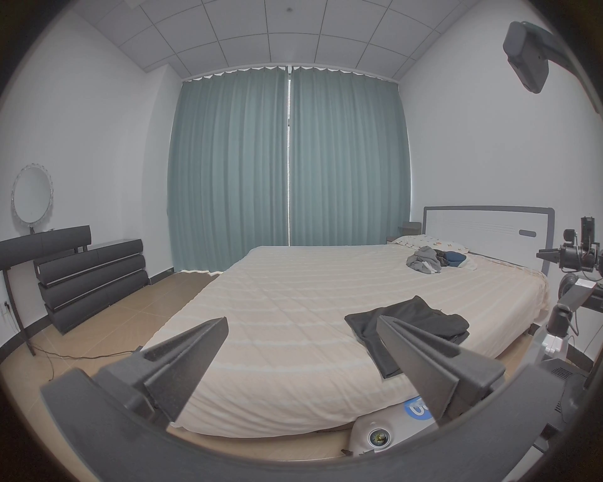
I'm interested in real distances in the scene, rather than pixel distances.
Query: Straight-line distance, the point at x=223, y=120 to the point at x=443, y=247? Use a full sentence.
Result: A straight line from the point at x=223, y=120 to the point at x=443, y=247 would be 277.9 cm long.
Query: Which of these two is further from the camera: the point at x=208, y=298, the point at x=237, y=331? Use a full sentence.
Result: From the camera's viewpoint, the farther of the point at x=208, y=298 and the point at x=237, y=331 is the point at x=208, y=298.
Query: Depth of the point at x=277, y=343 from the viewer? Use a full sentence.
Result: The image puts the point at x=277, y=343 at a depth of 35.7 cm.
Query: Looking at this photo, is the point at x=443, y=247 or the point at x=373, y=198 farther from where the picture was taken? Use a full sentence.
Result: Of the point at x=443, y=247 and the point at x=373, y=198, the one sitting further away is the point at x=373, y=198.
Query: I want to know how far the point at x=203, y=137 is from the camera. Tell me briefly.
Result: The depth of the point at x=203, y=137 is 168.2 cm.
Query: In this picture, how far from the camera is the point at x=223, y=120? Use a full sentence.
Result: Along the camera's viewing axis, the point at x=223, y=120 is 166.7 cm out.
